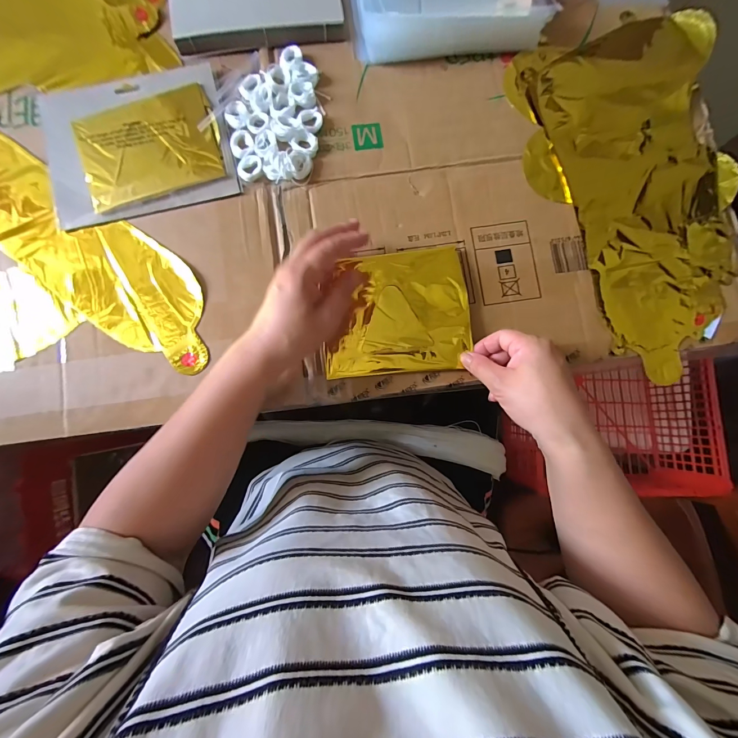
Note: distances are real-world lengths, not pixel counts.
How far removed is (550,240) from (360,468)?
0.339 meters

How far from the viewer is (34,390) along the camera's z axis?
13.14 inches

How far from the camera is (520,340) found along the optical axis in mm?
290

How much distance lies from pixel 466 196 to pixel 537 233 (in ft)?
0.297

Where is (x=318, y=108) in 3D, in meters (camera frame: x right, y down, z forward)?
(-0.059, -0.300, 0.369)

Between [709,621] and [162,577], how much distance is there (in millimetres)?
406

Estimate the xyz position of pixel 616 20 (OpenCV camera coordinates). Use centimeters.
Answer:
(30.9, -43.5, 40.0)

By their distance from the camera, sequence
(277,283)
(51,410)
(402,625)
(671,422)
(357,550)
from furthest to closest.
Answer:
(671,422)
(51,410)
(277,283)
(357,550)
(402,625)

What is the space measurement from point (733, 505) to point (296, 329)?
91.3 cm

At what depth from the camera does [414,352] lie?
1.114 feet

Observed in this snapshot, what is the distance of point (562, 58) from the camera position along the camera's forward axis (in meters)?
0.391

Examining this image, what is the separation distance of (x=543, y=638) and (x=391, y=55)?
0.563 metres

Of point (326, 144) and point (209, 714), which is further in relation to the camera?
point (326, 144)

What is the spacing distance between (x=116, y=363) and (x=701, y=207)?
670 millimetres

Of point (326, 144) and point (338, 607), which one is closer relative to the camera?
point (338, 607)

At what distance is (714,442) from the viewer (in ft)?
2.028

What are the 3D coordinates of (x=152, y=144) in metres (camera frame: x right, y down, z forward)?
(-0.242, -0.251, 0.358)

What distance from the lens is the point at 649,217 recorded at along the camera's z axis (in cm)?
37.1

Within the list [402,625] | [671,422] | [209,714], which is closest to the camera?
[209,714]

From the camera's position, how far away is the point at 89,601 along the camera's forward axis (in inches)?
7.64

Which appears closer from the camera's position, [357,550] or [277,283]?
[357,550]

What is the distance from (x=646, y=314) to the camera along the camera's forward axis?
355 millimetres

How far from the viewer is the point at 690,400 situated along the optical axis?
26.27 inches
